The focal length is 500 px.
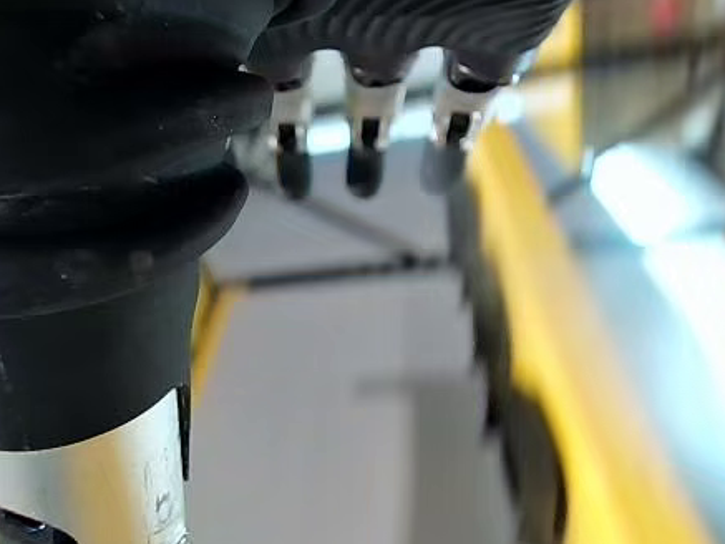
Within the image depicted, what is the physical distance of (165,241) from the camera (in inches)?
2.53

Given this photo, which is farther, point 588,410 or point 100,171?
point 588,410

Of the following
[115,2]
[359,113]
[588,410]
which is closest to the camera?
[115,2]

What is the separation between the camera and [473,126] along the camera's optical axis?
162mm

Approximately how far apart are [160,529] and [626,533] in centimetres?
33.9

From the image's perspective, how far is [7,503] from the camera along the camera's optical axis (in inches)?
3.25

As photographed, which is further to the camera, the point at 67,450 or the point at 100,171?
the point at 67,450

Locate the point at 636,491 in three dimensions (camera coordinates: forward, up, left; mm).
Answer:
(373, -148, -183)

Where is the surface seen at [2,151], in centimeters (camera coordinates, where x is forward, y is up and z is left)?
(4.8, 1.2, 3.7)

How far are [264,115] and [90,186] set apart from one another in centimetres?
2.9

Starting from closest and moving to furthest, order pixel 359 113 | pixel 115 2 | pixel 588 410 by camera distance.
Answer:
pixel 115 2
pixel 359 113
pixel 588 410

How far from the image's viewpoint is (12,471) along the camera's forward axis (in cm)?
7.8

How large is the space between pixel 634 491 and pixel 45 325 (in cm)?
40.6

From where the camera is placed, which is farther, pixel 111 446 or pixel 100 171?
pixel 111 446

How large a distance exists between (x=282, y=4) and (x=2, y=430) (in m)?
0.077

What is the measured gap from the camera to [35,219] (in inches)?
2.24

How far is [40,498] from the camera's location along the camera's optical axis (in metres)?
0.081

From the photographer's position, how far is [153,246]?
63 mm

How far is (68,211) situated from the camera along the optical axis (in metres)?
0.058

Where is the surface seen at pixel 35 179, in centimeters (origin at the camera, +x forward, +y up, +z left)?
(5.1, 1.0, 3.5)

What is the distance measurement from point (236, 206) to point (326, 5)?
0.034 meters

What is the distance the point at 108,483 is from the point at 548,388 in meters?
0.419

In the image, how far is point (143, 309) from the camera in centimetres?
7.1
